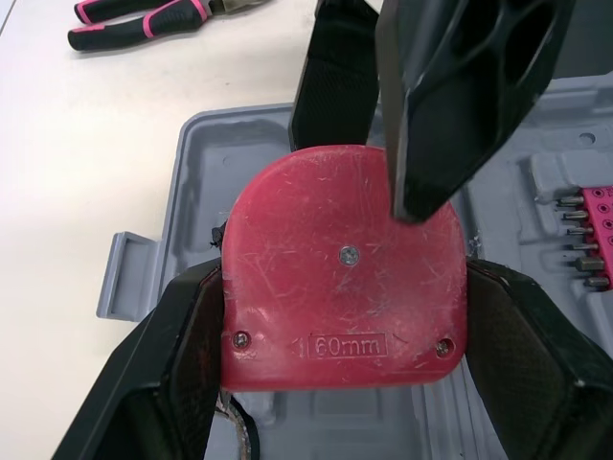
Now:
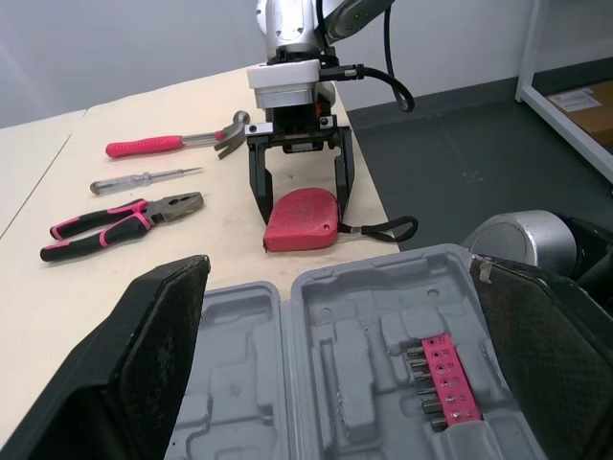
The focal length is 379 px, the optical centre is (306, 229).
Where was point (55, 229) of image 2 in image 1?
[81, 7]
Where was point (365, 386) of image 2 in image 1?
[511, 233]
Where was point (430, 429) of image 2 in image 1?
[581, 288]
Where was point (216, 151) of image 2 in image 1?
out of view
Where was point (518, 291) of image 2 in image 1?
on the gripper
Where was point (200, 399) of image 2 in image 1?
hidden
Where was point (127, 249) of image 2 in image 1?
[178, 45]
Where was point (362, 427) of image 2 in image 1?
hidden
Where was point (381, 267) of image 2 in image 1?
hidden
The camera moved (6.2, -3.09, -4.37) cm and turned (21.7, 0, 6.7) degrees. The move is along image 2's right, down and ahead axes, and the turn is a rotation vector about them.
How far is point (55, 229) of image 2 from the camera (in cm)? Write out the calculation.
In image 1: (81, 7)
Lens distortion: small
Corrected for the turn = (81, 7) rotated by (-21.7, 0, -6.7) degrees = (94, 194)
Shift in x = 94 - 55 = 39 px
Pixels from centre = 94 - 306 = -212 px
Depth = (focal length * move right - pixels from centre * move ahead) / shift = (379 * 6.2 - (-212) * (-4.37)) / 39 = (2349.8 - 926.44) / 39 = 1423.36 / 39 = 36.5 cm
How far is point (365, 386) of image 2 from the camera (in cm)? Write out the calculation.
In image 1: (511, 233)
Lens distortion: small
Corrected for the turn = (511, 233) rotated by (-21.7, 0, -6.7) degrees = (533, 357)
Shift in x = 533 - 365 = 168 px
Pixels from centre = 533 - 306 = 227 px
Depth = (focal length * move right - pixels from centre * move ahead) / shift = (379 * 6.2 - 227 * (-4.37)) / 168 = (2349.8 - (-991.99)) / 168 = 3341.79 / 168 = 19.9 cm
